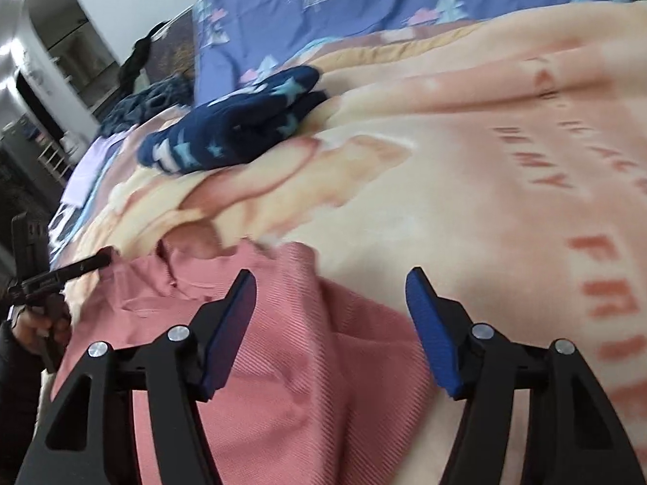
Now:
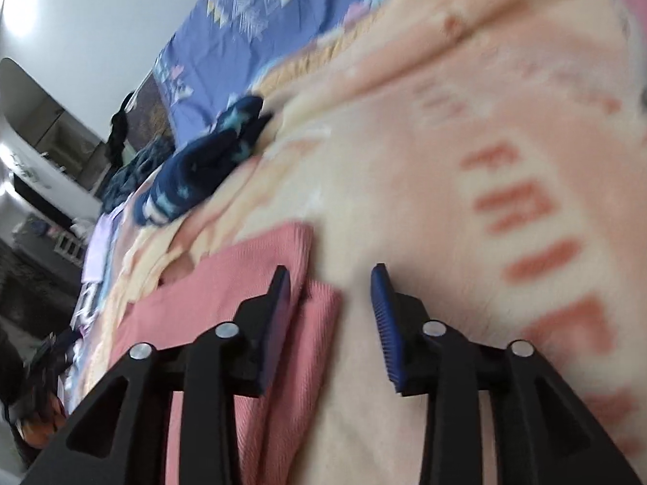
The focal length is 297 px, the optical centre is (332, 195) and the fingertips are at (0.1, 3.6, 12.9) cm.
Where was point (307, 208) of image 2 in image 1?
[400, 231]
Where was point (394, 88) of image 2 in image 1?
[473, 119]
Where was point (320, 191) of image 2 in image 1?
[415, 213]
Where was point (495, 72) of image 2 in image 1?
[581, 147]
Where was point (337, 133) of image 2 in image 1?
[424, 150]
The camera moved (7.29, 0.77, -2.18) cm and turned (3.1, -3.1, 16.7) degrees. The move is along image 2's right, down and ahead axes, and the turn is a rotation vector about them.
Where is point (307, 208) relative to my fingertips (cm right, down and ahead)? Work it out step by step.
In image 1: (400, 231)
Lens distortion: small
With the camera's turn undone = (400, 231) rotated by (-3.1, 3.1, -16.7) degrees = (427, 224)
Parallax in x = 427 - 307 = 120 px
Pixels from centre = 427 - 332 = 95 px
Depth = (focal length * move right - pixels from centre * move ahead) / parallax = (297 * 7.29 - 95 * (-2.18)) / 120 = (2165.13 - (-207.1)) / 120 = 2372.23 / 120 = 19.8 cm
Right of the camera = (x - centre x) * depth / focal length = (307 - 332) * 19.8 / 297 = -1.7 cm
Down from the camera = (y - centre y) * depth / focal length = (208 - 195) * 19.8 / 297 = 0.9 cm
Offset = (right, down, depth) - fingertips = (-1.7, 0.9, 19.8) - (0.1, 3.6, 12.9) = (-1.8, -2.7, 6.9) cm
Would closing now pinch that exact spot? no
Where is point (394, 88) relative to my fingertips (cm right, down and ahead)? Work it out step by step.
In image 1: (473, 119)
Lens distortion: too large to triangulate
Depth by eye ~ 30.3 cm
Right of the camera ~ 6.8 cm
Down from the camera ~ -11.7 cm
Offset = (right, down, depth) - fingertips = (6.8, -11.7, 30.3) - (0.1, 3.6, 12.9) = (6.7, -15.3, 17.4) cm
Would closing now pinch that exact spot? no
